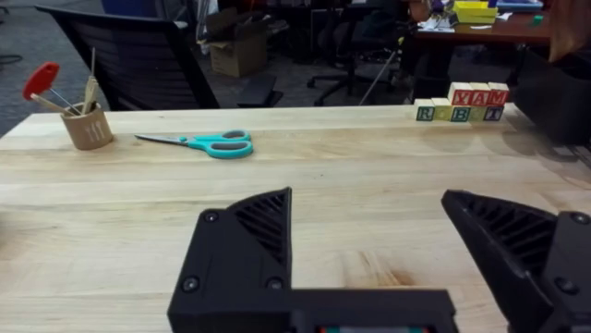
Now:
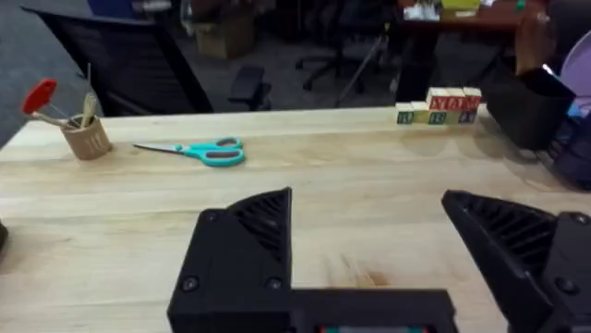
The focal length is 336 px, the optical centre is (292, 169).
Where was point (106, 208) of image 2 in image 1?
[101, 197]
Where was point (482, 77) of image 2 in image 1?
hidden
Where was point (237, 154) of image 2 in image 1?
[245, 145]
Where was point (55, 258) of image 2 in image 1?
[40, 246]
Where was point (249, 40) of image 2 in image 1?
[262, 59]
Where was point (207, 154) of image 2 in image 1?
[212, 146]
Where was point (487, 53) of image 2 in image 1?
[500, 74]
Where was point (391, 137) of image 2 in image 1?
[411, 133]
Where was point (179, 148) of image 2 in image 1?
[183, 139]
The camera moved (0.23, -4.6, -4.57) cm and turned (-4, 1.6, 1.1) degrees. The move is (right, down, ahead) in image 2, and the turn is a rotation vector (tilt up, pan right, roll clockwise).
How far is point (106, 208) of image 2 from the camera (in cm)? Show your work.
Match in image 1: (101, 197)
Lens distortion: small
Corrected for the turn = (101, 197) rotated by (4, -1.6, -1.1) degrees = (89, 178)
Disparity in y = 178 - 208 = -30 px
Pixels from centre = 178 - 169 = 9 px
Depth = (focal length * move down - pixels from centre * move ahead) / disparity = (336 * (-4.6) - 9 * (-4.57)) / (-30) = (-1545.6 - (-41.13)) / (-30) = -1504.47 / (-30) = 50.1 cm
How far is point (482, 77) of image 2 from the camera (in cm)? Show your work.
Match in image 1: hidden, so can't triangulate
Estimated depth: about 253.2 cm
